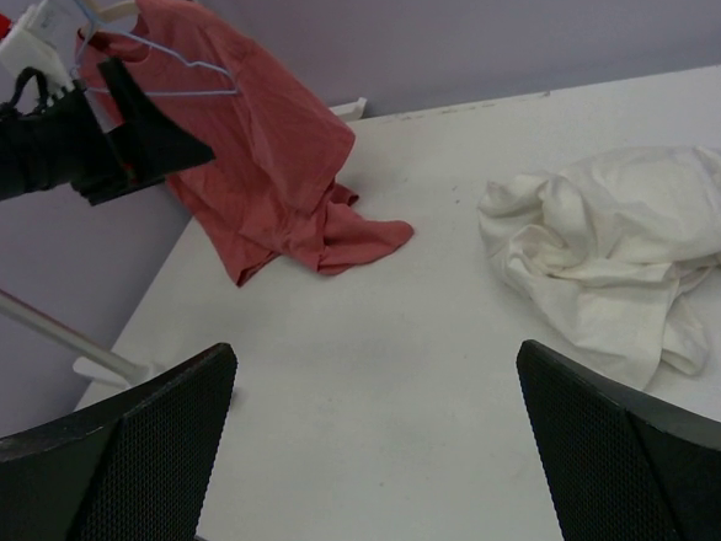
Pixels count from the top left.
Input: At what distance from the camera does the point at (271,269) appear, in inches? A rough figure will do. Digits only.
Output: 30
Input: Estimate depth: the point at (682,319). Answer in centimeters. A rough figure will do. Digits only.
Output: 43
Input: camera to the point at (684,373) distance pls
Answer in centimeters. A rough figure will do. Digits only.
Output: 41
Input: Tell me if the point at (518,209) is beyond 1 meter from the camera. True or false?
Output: False.
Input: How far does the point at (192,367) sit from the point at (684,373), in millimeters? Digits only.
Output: 446
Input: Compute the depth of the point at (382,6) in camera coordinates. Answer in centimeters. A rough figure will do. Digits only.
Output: 73
